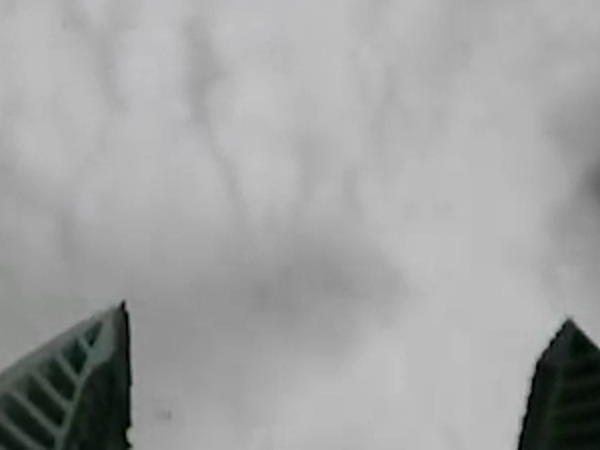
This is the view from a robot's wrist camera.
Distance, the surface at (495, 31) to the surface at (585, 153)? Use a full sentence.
The Euclidean distance from the surface at (495, 31) to the surface at (585, 153) measures 2 centimetres.

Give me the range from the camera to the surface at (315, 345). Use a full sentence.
The distance between the lens and the surface at (315, 345) is 15 centimetres.

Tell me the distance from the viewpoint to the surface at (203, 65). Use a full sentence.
Seen from the camera, the surface at (203, 65) lies at a depth of 15 centimetres.

